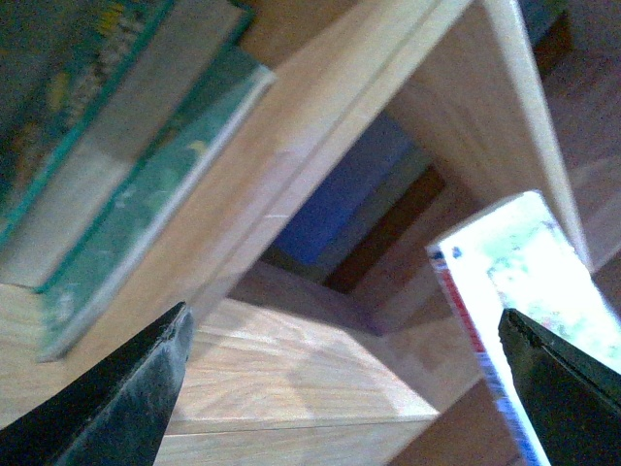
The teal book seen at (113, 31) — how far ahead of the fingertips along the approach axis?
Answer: In the gripper's forward direction, the gap from the tips to the teal book seen at (113, 31) measures 0.24 metres.
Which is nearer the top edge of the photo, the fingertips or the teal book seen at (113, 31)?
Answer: The teal book seen at (113, 31) is closer to the top edge than the fingertips.
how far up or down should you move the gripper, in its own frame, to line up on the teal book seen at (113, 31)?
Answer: Aligning the fingers with the teal book seen at (113, 31), as seen in the wrist camera, takes a vertical move of 0.06 metres up.
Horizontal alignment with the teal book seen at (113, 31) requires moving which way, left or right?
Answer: The teal book seen at (113, 31) lies to the gripper's left.
